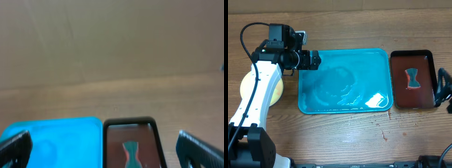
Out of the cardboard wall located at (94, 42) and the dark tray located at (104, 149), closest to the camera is the dark tray.
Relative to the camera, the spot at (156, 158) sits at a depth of 48 cm.
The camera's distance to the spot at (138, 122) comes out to 58 cm.
